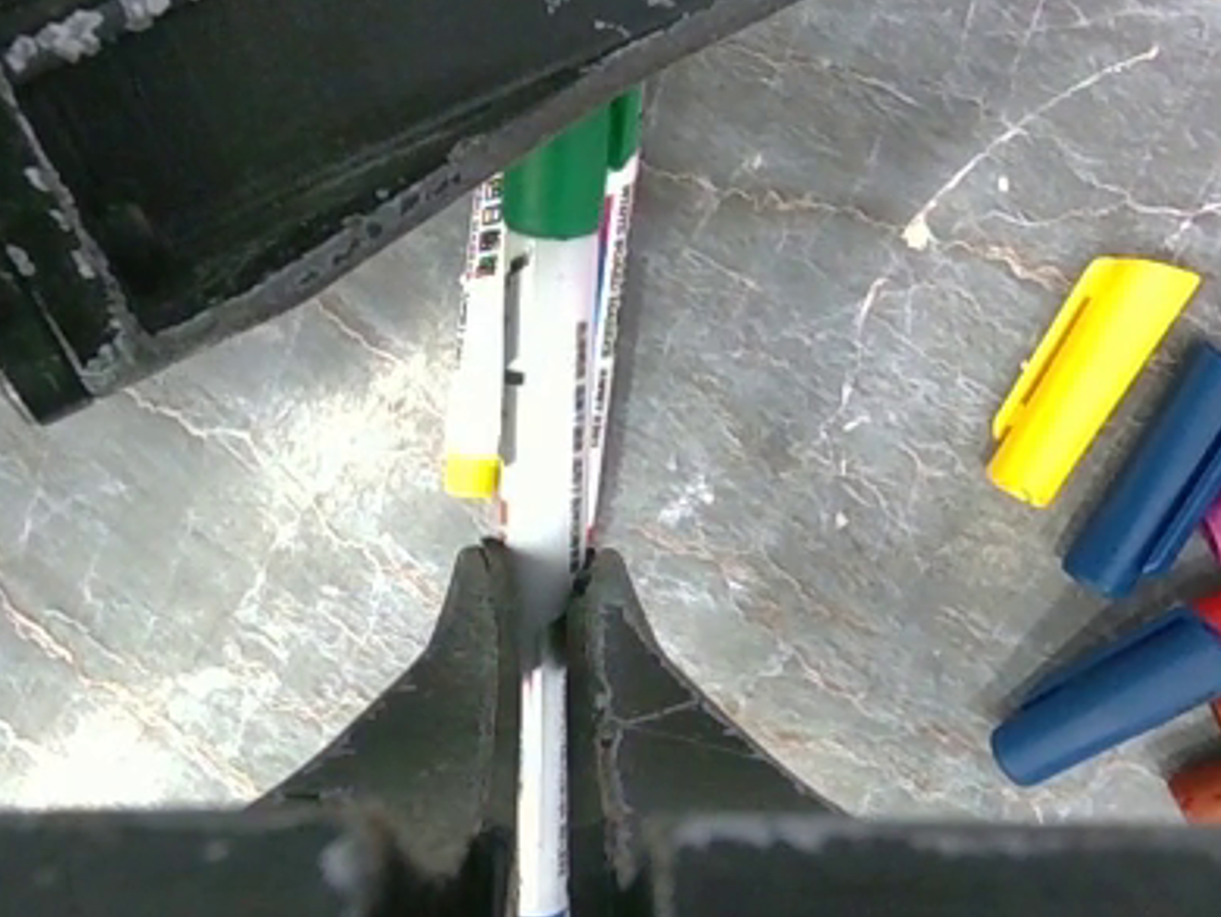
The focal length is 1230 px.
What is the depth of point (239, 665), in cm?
24.0
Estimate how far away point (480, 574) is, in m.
0.130
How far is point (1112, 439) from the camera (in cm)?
19.5
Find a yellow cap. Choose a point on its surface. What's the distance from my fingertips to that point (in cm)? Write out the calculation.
Where the fingertips would meet: at (551, 589), depth ≈ 14.9 cm
Yellow cap: at (1119, 308), depth ≈ 18.4 cm
Forward = object depth - fingertip depth = 18.4 - 14.9 = 3.5 cm
Right of the fingertips ≈ 8.5 cm
Down from the fingertips ≈ -3.8 cm
Straight-line distance = √(forward² + right² + down²) = √(3.5² + 8.5² + (-3.8)²) = 9.9 cm
